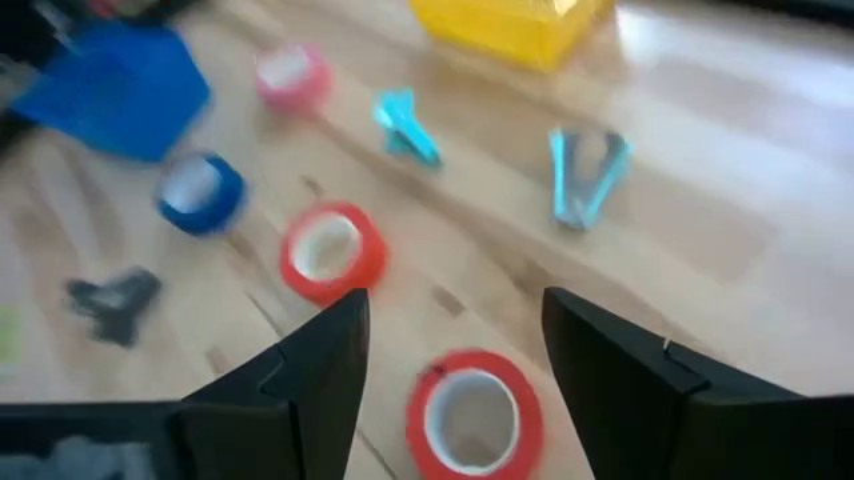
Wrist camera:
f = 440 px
If a torch held at the camera lights two identical objects, which ends up lit more weakly, the blue tape roll located at 203,187 or the red tape roll located at 470,368? -> The blue tape roll
Viewed in portrait after a clockwise quarter-turn, does the blue tape roll located at 203,187 lie toward the top or bottom? -> Top
If one arm comes in from the left edge of the photo and another from the right, which arm is nearer to the blue tape roll located at 203,187, left or right? -> Left
If both were identical tools, which would look smaller to this wrist camera, the blue tape roll located at 203,187 or the red tape roll located at 470,368? -> The blue tape roll
